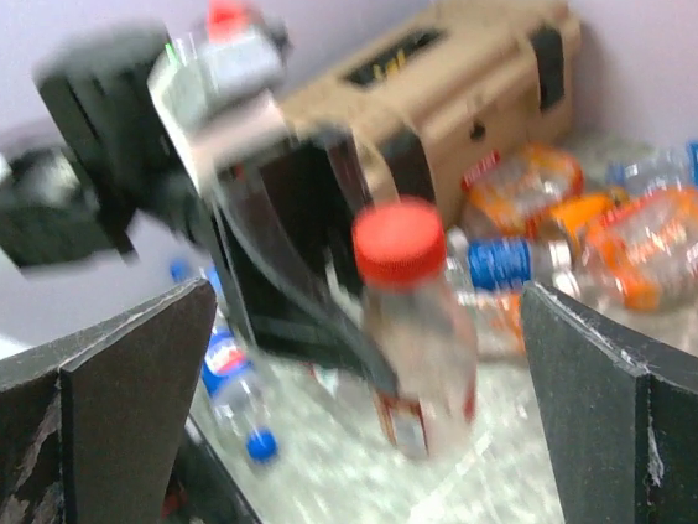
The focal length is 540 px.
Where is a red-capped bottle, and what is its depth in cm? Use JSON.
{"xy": [418, 326], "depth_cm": 23.8}
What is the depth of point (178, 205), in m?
0.296
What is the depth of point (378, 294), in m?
0.237
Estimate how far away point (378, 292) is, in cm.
23.6
